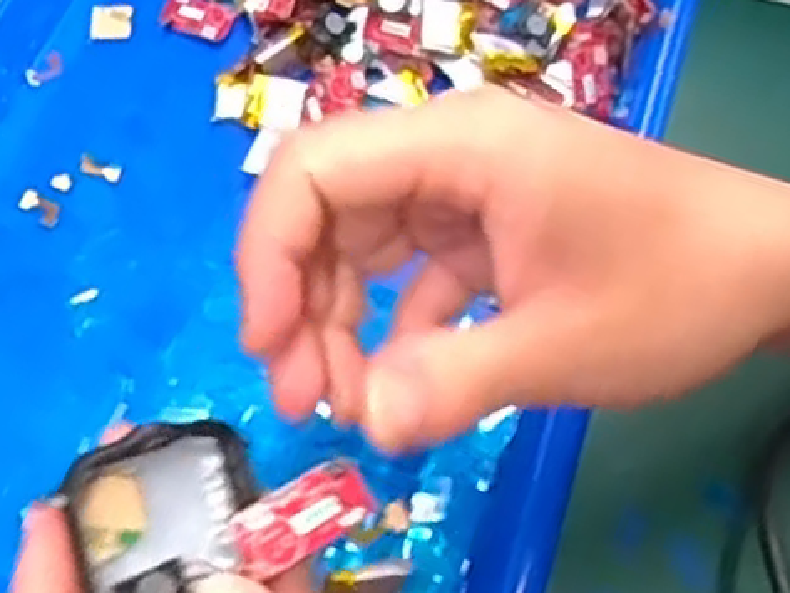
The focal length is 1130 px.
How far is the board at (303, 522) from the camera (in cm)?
24.5
